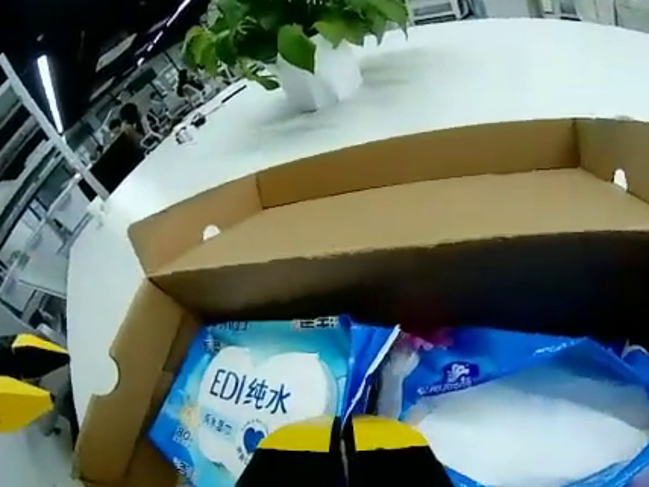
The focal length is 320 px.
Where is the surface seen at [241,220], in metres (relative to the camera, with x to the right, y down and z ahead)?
(-0.077, -0.022, 0.291)

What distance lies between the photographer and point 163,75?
4.982 metres

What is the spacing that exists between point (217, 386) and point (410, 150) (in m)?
0.218

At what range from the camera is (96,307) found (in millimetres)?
474

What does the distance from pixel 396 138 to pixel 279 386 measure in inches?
7.78

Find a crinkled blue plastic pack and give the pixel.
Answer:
(539, 425)

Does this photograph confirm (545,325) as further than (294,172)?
No

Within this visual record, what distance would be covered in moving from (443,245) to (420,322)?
0.046 meters

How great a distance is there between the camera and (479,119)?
0.999ft

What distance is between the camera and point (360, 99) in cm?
48.2

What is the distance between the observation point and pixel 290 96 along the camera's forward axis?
533 mm

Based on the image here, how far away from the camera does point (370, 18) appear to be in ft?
1.320

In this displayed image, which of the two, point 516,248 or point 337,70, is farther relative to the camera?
point 337,70

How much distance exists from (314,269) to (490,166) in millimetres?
166

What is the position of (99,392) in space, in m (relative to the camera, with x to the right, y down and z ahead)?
(-0.295, 0.180, 0.303)

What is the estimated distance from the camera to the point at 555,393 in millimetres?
80

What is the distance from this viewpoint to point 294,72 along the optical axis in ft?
1.520

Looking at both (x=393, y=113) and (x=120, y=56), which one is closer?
(x=393, y=113)
